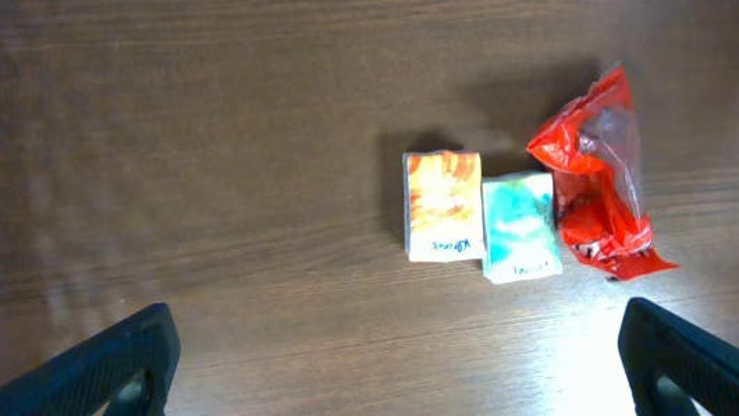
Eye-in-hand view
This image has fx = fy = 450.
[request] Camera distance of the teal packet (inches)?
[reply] 12.5 in
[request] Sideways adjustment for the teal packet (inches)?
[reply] right: 3.3 in
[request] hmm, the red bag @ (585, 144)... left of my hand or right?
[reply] right
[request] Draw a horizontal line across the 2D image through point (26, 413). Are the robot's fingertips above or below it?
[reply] above
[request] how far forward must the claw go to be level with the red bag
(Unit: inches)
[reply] 8.9 in
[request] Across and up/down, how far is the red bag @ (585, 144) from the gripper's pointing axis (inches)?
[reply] right: 5.1 in, then down: 2.1 in
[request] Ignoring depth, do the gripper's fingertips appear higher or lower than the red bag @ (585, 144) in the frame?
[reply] lower
